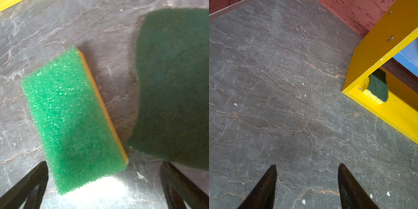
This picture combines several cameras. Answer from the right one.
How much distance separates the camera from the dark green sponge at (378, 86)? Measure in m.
I'd estimate 0.340 metres.
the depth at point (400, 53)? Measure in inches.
I'd estimate 8.1 inches.
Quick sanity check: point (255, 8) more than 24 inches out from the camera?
no
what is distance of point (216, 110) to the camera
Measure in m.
Close to 0.185 metres.
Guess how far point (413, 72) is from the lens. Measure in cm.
The camera is 22.1 centimetres from point (413, 72).
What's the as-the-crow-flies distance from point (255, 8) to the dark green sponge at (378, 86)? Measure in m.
They're about 0.393 metres apart.
